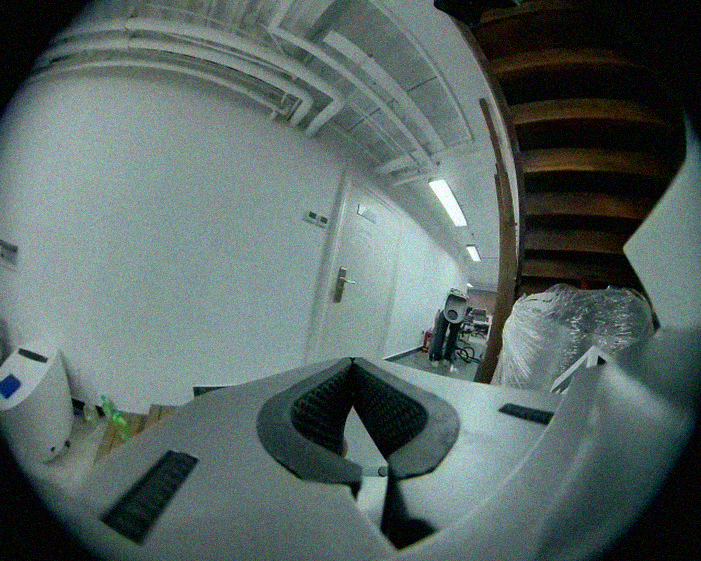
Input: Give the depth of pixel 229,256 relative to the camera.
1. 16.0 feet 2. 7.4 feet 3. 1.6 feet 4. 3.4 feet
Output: 4
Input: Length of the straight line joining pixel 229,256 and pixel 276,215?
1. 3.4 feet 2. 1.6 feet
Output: 2
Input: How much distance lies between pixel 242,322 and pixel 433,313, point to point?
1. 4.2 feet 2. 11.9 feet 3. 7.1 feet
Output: 2
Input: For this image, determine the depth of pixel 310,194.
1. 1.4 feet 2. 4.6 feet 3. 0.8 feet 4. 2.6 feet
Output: 2
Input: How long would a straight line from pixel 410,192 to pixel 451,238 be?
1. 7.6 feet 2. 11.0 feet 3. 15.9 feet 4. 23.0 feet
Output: 1
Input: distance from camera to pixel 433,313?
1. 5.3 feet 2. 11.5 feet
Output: 2
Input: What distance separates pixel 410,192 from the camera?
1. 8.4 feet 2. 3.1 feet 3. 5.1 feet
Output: 1
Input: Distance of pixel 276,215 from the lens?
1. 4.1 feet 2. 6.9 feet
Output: 1
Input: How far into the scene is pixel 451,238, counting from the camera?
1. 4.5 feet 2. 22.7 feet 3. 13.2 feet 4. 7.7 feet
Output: 3
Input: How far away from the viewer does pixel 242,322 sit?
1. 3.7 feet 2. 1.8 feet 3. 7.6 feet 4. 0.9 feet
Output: 1
